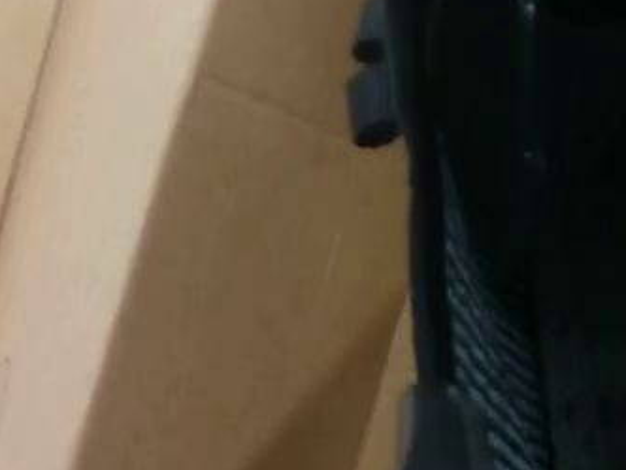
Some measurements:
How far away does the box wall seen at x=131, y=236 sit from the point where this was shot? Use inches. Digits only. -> 11.7
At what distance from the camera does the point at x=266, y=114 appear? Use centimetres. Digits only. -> 32.0
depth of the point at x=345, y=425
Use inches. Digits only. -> 15.2
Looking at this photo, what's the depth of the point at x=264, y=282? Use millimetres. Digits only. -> 336
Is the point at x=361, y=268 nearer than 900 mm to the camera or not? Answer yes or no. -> Yes
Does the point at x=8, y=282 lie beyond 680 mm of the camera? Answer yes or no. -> No
